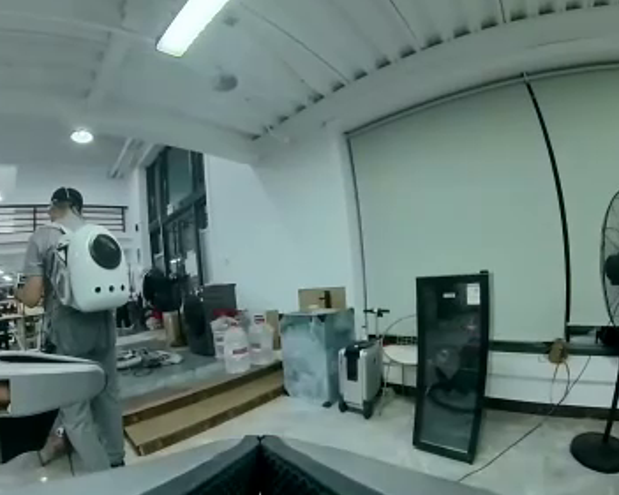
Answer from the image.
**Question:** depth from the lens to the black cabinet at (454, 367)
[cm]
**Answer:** Close to 131.2 cm.

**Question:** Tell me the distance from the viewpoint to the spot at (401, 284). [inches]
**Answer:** Roughly 99.2 in from the viewpoint.

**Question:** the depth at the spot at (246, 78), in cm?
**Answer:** Close to 232.9 cm.

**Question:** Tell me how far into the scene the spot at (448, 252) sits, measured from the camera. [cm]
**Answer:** I'd say 229.0 cm.

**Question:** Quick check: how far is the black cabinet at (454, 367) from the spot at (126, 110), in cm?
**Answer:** About 328.1 cm, straight-line.

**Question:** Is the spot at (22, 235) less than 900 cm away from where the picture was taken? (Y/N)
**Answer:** Y.

